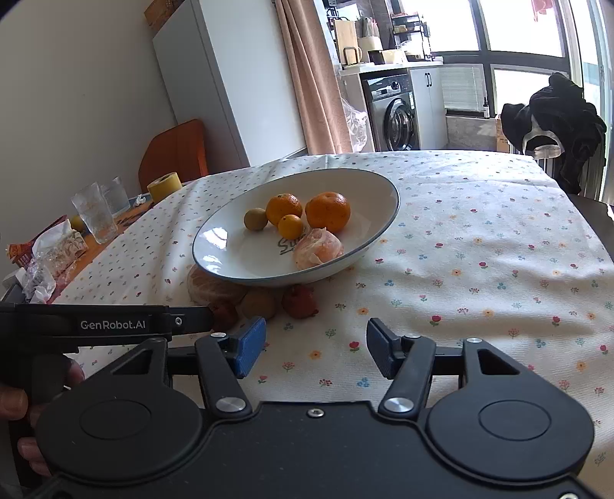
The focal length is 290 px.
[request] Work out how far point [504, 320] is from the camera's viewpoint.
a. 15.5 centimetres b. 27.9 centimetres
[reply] a
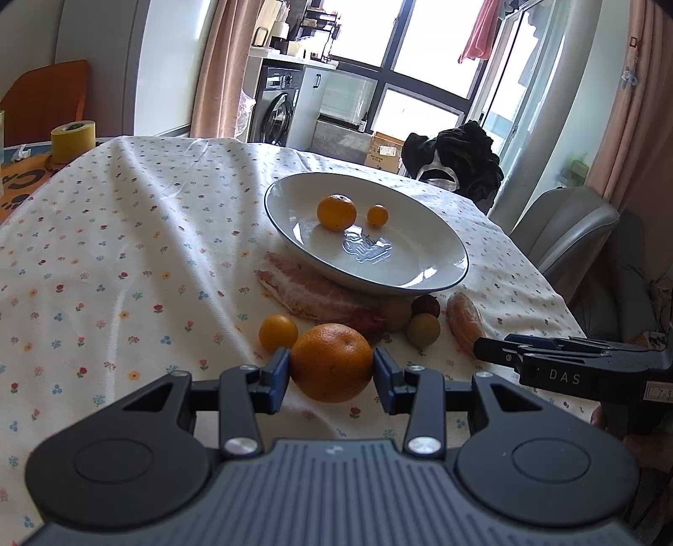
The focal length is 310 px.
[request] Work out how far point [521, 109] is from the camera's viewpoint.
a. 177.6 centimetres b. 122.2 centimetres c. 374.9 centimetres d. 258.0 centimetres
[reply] b
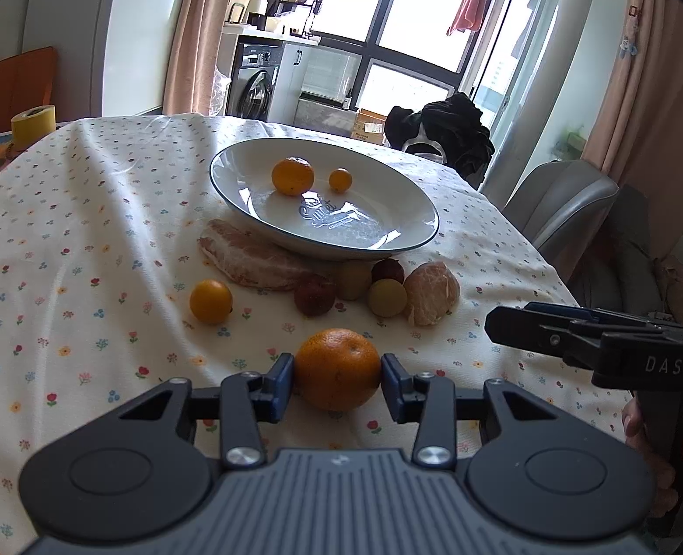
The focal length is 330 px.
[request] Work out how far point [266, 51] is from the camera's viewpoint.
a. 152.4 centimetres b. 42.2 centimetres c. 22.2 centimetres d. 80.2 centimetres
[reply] a
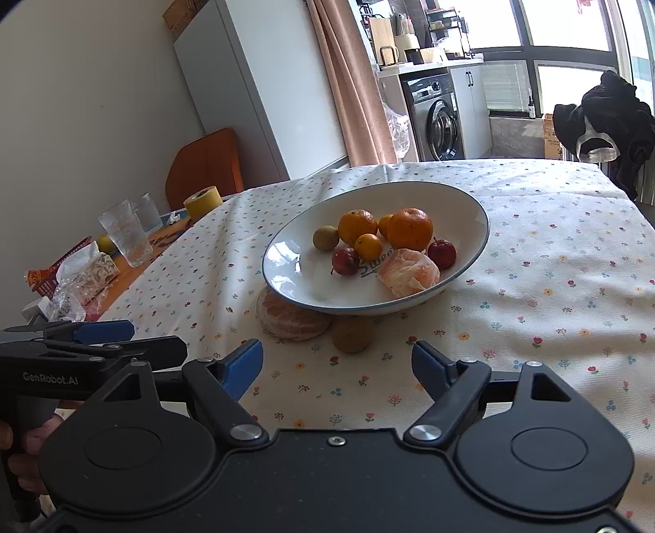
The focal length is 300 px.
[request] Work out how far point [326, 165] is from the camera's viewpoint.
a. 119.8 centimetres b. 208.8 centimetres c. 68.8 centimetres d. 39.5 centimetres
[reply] a
